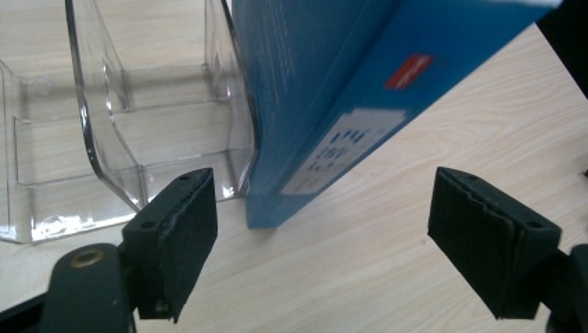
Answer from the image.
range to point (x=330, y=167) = 12.9 cm.
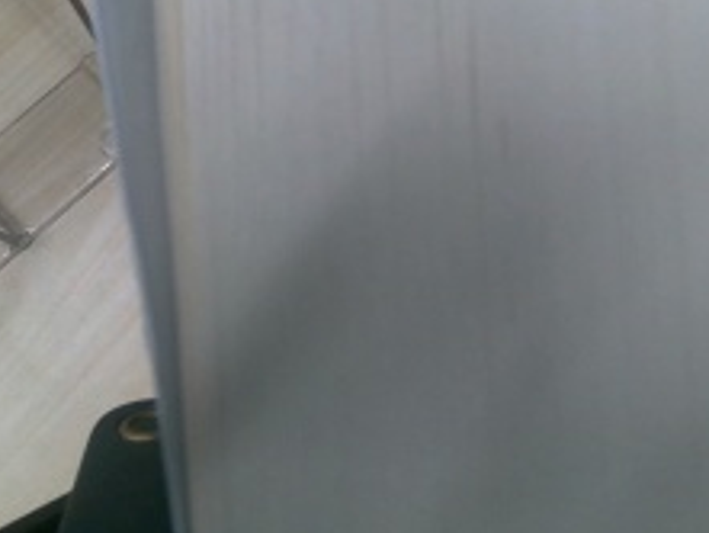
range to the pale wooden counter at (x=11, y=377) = 29.7 cm.
